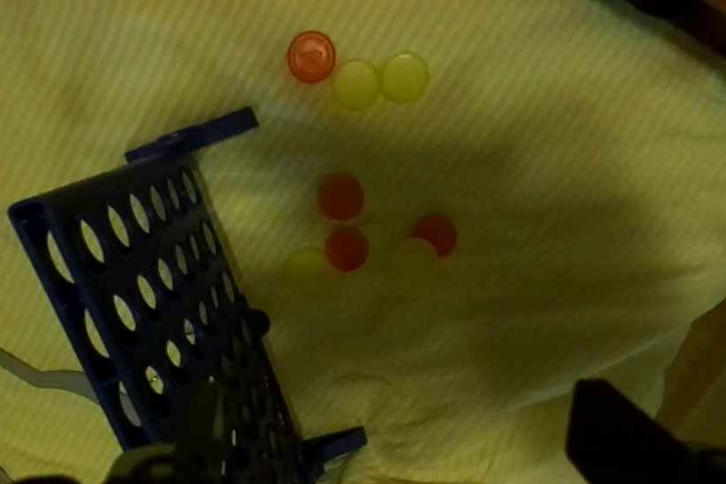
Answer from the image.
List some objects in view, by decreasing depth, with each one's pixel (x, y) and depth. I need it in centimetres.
1. yellow game disc: [306, 270]; 48.4 cm
2. red game disc: [346, 248]; 47.6 cm
3. yellow game disc: [415, 259]; 47.3 cm
4. red game disc: [340, 197]; 46.4 cm
5. red game disc: [437, 229]; 46.3 cm
6. yellow game disc: [355, 85]; 43.6 cm
7. red game disc: [310, 55]; 43.2 cm
8. yellow game disc: [405, 78]; 43.1 cm

